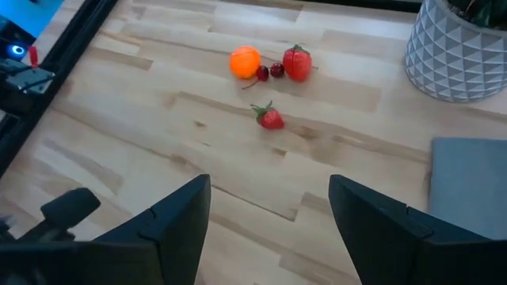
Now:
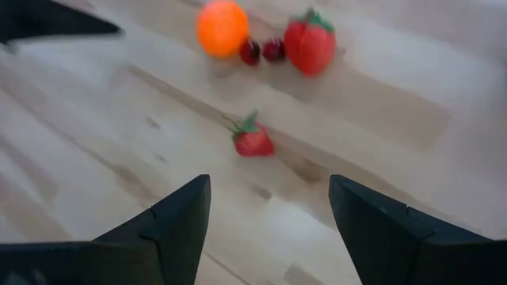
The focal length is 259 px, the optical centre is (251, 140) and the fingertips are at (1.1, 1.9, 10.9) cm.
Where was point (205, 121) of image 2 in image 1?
[236, 116]
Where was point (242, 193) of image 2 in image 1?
[266, 154]
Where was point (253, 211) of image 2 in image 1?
[275, 164]
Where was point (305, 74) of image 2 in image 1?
[297, 81]
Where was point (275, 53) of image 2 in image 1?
[278, 70]
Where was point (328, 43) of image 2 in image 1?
[308, 61]
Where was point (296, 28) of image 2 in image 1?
[289, 54]
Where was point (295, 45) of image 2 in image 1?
[289, 63]
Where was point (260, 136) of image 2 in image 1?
[275, 113]
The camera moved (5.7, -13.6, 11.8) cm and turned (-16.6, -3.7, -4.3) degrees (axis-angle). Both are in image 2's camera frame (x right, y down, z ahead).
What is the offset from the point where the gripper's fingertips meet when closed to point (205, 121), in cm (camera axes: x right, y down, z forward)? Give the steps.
Same point in image 1: (236, 116)
Lens distortion: small
With the camera's turn undone = (236, 116) rotated by (16.6, 3.7, 4.3) degrees = (257, 36)
Parallax in y = 36 - 121 = -85 px
Pixels from centre = 36 - 140 = -104 px
Depth = (focal length × move down - pixels from centre × move ahead) / parallax = (259 × (-13.6) - (-104) × 11.8) / (-85) = (-3522.4 - (-1227.2)) / (-85) = -2295.2 / (-85) = 27.0 cm
Right of the camera = (x - centre x) × depth / focal length = (205 - 251) × 27.0 / 259 = -4.8 cm
Down from the camera = (y - centre y) × depth / focal length = (121 - 140) × 27.0 / 259 = -2.0 cm
Offset = (right, down, depth) - fingertips = (-4.8, -2.0, 27.0) - (1.1, 1.9, 10.9) = (-5.9, -3.9, 16.1) cm
Would the fingertips close on that exact spot? no
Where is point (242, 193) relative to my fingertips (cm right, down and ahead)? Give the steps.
Same point in image 1: (266, 154)
Lens distortion: small
With the camera's turn undone = (266, 154) rotated by (16.6, 3.7, 4.3) degrees = (285, 79)
Parallax in y = 79 - 193 = -114 px
Pixels from centre = 79 - 140 = -61 px
Depth = (focal length × move down - pixels from centre × move ahead) / parallax = (259 × (-13.6) - (-61) × 11.8) / (-114) = (-3522.4 - (-719.8)) / (-114) = -2802.6 / (-114) = 24.6 cm
Right of the camera = (x - centre x) × depth / focal length = (242 - 251) × 24.6 / 259 = -0.9 cm
Down from the camera = (y - centre y) × depth / focal length = (193 - 140) × 24.6 / 259 = 5.0 cm
Offset = (right, down, depth) - fingertips = (-0.9, 5.0, 24.6) - (1.1, 1.9, 10.9) = (-2.0, 3.1, 13.7) cm
Would the fingertips close on that exact spot? no
